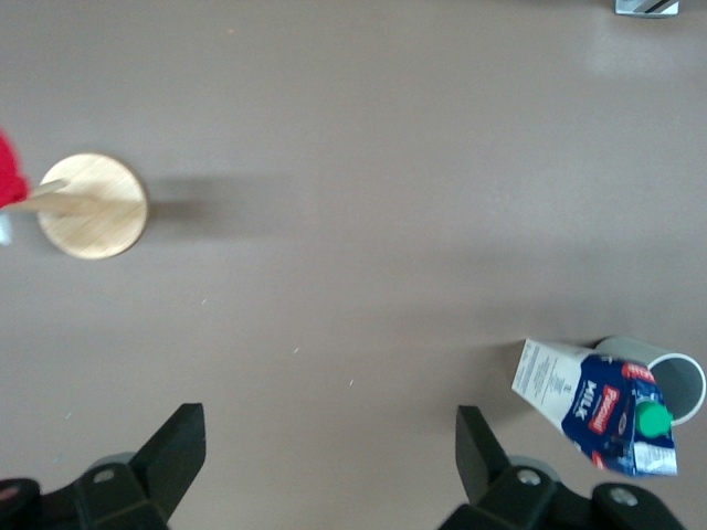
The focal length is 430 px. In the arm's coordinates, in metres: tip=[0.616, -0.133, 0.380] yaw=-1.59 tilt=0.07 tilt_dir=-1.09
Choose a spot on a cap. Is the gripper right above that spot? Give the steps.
Cap: at (654, 420)
Spot straight below the gripper: (330, 302)
Error right in the image ~ 0.292 m
Error up in the image ~ -0.092 m
Image right, in the arm's axes = (cos(yaw), sin(yaw)) = (cos(-1.59), sin(-1.59)) = (-0.019, -1.000)
Image up, in the arm's axes = (-sin(yaw), cos(yaw)) = (1.000, -0.019)
Move = error right * image right + error up * image up = 0.292 * (-0.019, -1.000) + (-0.092) * (1.000, -0.019) = (-0.098, -0.290) m
New position = tip + move = (0.616, -0.133) + (-0.098, -0.290) = (0.518, -0.423) m
Distance to move = sqrt((-0.098)**2 + (-0.290)**2) = 0.306 m
Lined up (within 0.02 m)? 0.306 >= 0.02, so no
